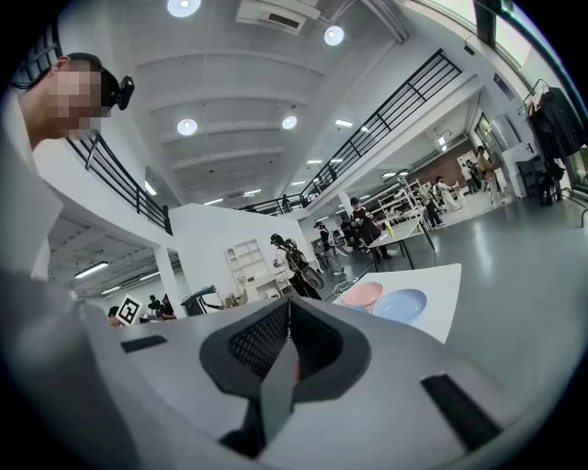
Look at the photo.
Input: How far back from the lens is point 367,147?
Output: 3.76 m or so.
Input: Which object lies further away from the lens, point 347,206 or point 163,218?
Output: Point 347,206 lies farther out.
Input: Next, the distance between point 163,218 and point 367,147.
Output: It comes to 6.76 m.
Input: How far from the camera would you say point 332,139 is?
Output: About 6.14 m from the camera.
Input: I want to know how far point 281,164 is from the camera.
Output: Its depth is about 7.23 m.
Input: Of point 242,165 and point 180,165, is the latter farther from the camera? (yes/no)
Output: no
